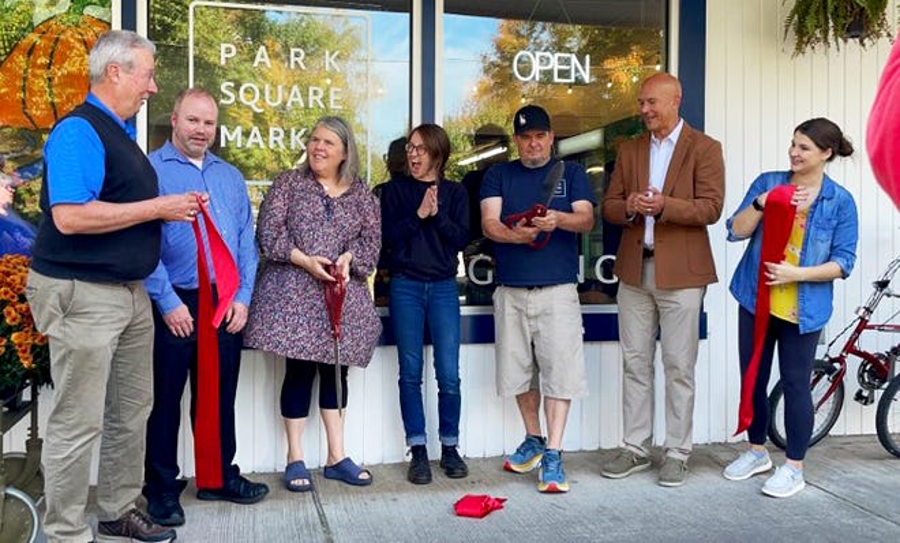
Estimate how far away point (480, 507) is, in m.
3.844
